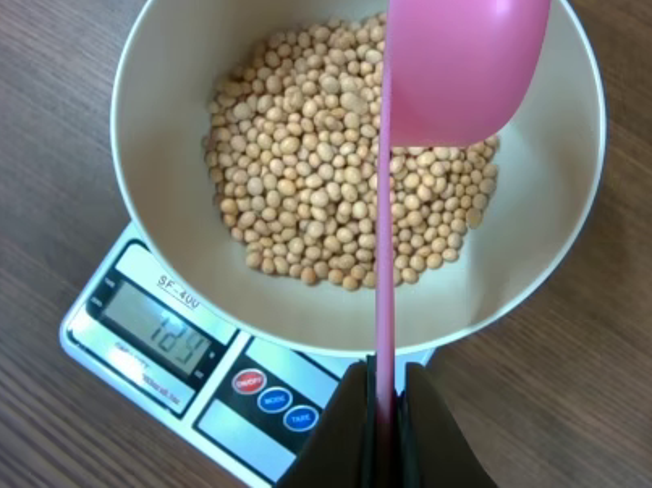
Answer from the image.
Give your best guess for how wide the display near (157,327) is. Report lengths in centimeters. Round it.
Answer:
2 cm
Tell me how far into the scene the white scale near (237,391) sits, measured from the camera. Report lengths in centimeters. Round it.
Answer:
24 cm
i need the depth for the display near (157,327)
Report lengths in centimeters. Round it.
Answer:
24 cm
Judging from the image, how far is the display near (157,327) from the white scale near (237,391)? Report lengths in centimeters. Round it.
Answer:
5 cm
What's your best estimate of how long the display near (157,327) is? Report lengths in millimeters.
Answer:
50 mm
